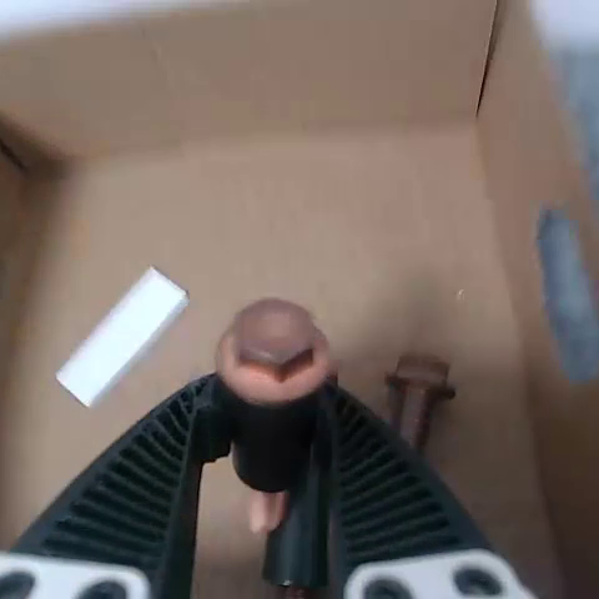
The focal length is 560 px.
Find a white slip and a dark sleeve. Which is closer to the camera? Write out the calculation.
White slip: at (124, 338), depth ≈ 20.1 cm
Dark sleeve: at (266, 456), depth ≈ 12.0 cm
Comparison: 12.0 < 20.1
Closer to the camera: dark sleeve
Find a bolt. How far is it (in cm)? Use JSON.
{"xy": [271, 356], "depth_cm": 10.2}
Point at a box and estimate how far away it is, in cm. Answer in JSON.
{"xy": [266, 75], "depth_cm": 20.1}
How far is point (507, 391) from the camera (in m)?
0.175
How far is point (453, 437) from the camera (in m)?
0.171
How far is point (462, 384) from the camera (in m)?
0.178
